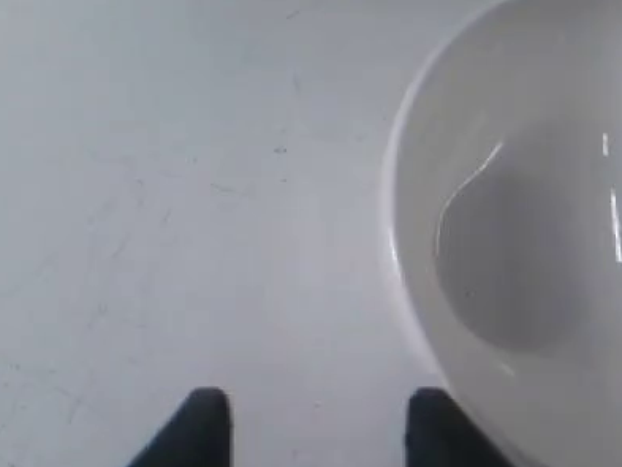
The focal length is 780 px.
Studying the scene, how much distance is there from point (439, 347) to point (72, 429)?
9.4cm

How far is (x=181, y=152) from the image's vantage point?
20.2cm

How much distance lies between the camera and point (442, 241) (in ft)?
0.696

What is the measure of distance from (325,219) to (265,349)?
39 mm

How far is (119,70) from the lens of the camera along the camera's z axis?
0.201 metres

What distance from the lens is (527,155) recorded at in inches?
8.72

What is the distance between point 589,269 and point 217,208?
0.350 feet

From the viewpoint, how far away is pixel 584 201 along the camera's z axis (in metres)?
0.225

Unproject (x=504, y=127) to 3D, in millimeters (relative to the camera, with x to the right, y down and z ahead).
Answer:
(52, -29, 212)

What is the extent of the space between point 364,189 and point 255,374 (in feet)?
0.195

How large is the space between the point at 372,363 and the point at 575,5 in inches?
3.96

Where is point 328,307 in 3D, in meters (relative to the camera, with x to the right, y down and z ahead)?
(0.005, 0.020, 0.206)

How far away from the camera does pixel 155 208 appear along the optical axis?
7.74 inches

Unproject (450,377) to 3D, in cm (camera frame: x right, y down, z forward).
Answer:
(3.6, 3.7, 20.1)

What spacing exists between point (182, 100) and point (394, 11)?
71mm

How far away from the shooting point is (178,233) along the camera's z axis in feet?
0.647

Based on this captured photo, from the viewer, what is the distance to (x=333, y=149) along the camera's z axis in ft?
0.708

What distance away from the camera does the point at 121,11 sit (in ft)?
0.670
